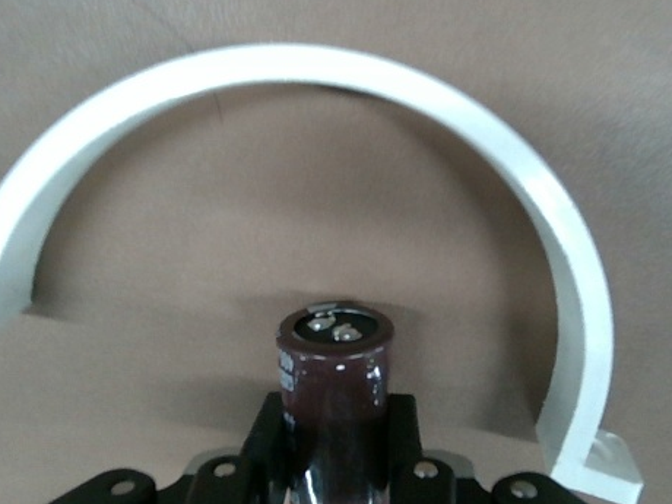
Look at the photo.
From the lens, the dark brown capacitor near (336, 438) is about 14 centimetres away.
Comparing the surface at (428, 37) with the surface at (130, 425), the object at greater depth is the surface at (130, 425).
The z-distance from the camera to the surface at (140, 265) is 16 centimetres.
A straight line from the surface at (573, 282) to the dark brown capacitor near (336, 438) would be 7 centimetres long.
